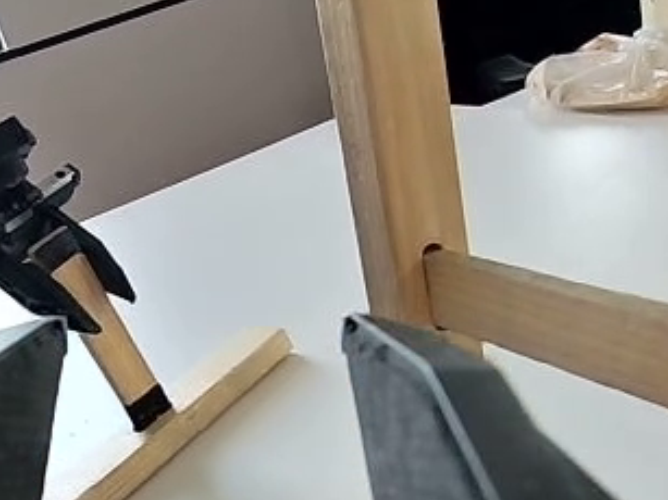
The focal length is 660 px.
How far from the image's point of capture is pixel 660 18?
2.652ft

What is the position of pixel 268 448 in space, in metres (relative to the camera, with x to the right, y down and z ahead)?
(-0.035, 0.108, 0.349)

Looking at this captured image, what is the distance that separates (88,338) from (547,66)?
598 millimetres

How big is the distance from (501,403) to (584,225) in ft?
1.482

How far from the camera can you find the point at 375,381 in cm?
9.1

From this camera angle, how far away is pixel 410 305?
0.226 metres

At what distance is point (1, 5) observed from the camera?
3.987 ft

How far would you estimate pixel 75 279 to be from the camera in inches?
13.66

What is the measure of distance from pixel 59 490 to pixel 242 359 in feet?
0.427

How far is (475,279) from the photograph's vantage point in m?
0.216

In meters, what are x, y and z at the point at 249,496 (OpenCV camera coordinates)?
(-0.042, 0.123, 0.319)

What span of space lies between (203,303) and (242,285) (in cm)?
3.6

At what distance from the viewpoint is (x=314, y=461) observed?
33.3 centimetres

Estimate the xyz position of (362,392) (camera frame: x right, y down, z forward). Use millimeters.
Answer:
(4, 21, 97)

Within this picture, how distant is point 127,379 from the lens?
1.176 feet

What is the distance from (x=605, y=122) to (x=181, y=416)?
50.4 centimetres

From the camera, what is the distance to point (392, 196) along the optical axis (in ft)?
0.711
